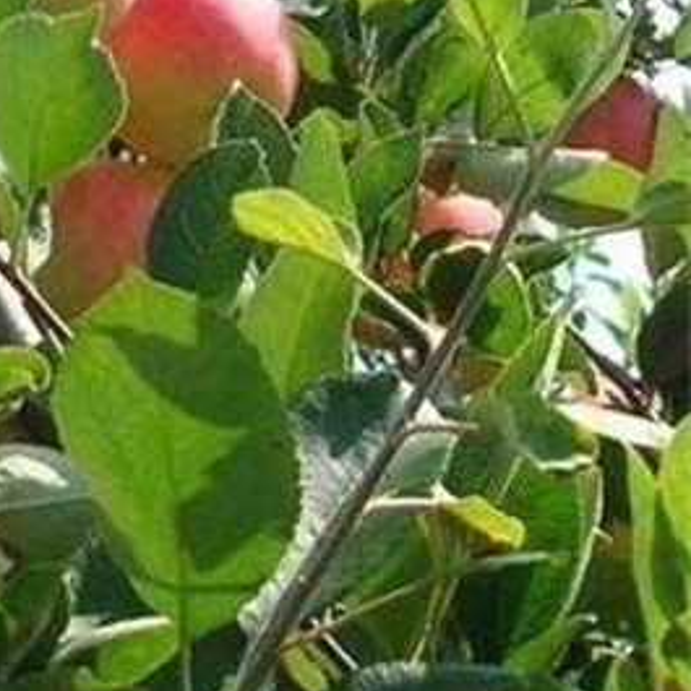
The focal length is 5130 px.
depth at the green leaf at pixel 178,449 (feet): 4.1
max dimension of the green leaf at pixel 178,449 (feet): 0.3
